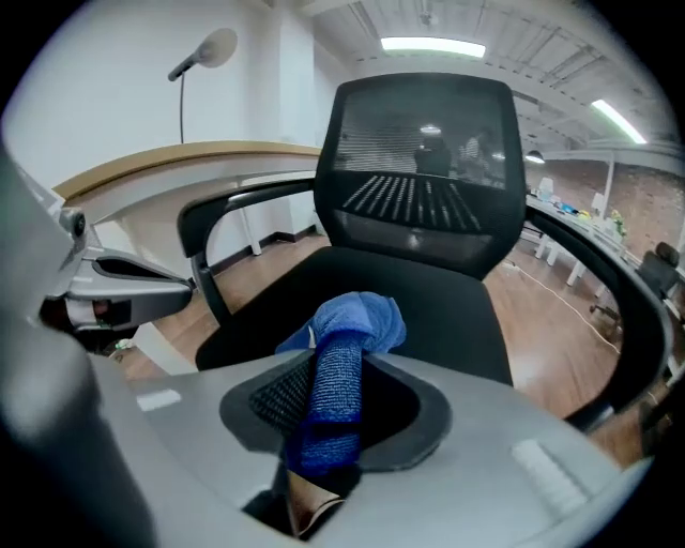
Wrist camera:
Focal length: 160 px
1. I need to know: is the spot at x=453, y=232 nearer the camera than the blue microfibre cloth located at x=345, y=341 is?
no
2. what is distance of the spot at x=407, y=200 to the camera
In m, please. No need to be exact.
0.34 metres
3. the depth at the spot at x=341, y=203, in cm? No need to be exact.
40 centimetres
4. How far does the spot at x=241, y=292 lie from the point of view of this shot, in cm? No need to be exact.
101 centimetres
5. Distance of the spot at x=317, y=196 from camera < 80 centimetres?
yes
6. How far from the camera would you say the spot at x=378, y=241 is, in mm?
433 millimetres
